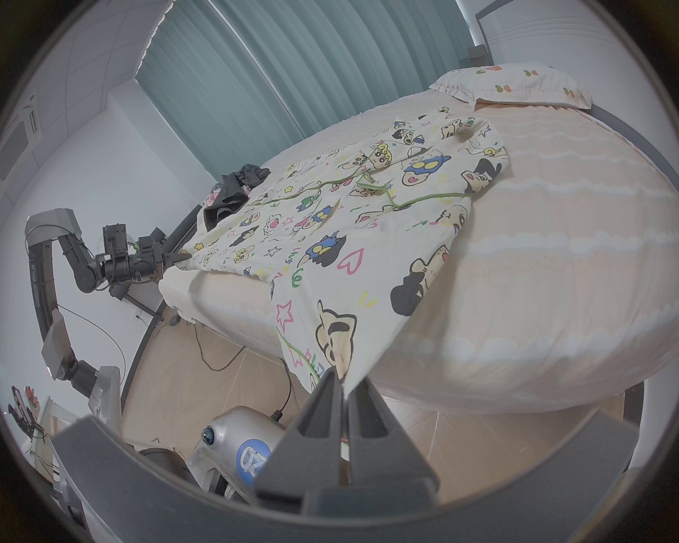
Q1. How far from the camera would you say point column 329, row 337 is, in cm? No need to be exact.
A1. 9cm

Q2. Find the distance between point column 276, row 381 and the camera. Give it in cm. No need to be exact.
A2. 61cm

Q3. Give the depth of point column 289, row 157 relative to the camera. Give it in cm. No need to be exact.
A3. 91cm

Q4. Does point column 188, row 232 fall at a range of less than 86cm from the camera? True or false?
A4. False

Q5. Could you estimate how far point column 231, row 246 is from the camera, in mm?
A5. 322mm

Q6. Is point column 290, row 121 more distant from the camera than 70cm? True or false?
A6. True

